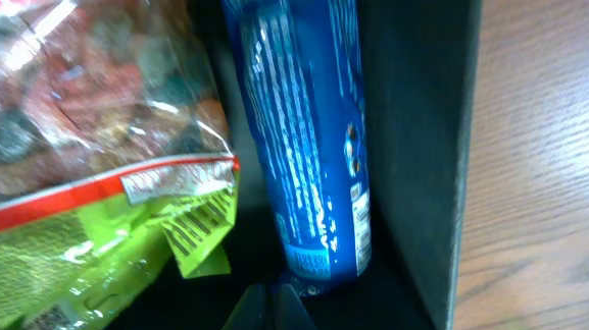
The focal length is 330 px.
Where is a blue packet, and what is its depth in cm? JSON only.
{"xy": [293, 36], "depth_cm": 10.1}
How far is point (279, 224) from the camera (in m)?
0.143
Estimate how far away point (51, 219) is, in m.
0.130
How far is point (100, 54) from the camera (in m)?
0.111
